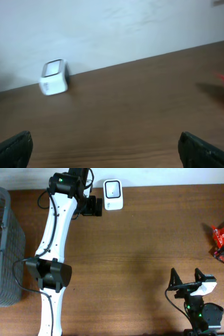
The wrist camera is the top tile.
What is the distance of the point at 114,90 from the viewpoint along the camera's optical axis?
1.536 feet

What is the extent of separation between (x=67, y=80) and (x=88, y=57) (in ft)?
0.42

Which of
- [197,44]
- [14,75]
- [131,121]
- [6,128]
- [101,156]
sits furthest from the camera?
[14,75]

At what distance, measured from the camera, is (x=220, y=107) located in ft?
1.03

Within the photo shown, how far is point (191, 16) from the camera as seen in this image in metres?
0.55

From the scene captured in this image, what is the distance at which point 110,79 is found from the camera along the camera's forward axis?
53.8cm

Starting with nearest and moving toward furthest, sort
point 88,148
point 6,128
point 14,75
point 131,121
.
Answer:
point 88,148
point 131,121
point 6,128
point 14,75

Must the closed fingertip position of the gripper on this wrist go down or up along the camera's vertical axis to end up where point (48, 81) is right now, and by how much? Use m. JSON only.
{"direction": "up", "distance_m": 0.045}

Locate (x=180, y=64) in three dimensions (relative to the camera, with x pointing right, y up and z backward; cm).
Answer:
(22.1, 6.3, -50.4)

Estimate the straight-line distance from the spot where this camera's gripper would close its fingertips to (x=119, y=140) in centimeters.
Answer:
22.3

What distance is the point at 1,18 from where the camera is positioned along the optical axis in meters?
0.54

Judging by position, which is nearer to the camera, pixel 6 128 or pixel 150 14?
pixel 6 128

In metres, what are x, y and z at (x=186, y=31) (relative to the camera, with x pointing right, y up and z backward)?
(0.278, 0.195, -0.572)

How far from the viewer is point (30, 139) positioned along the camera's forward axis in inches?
3.58

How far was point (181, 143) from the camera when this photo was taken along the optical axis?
9.4 cm

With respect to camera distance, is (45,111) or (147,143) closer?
(147,143)

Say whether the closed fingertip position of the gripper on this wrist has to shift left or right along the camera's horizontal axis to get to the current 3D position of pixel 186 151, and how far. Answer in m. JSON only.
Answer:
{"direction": "right", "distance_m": 0.047}

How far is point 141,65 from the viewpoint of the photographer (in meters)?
0.57

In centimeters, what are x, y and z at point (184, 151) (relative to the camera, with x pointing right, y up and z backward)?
(4.2, -3.9, -9.0)

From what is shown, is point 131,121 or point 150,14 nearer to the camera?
point 131,121

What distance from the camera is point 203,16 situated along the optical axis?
549 mm

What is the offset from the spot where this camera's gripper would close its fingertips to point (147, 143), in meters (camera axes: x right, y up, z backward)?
(0.071, -0.075, -0.188)

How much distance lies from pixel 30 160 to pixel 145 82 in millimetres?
354

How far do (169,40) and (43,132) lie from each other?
53.3 centimetres

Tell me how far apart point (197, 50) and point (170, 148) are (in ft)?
1.43

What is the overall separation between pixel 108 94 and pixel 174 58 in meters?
0.28

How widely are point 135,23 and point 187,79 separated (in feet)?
0.90
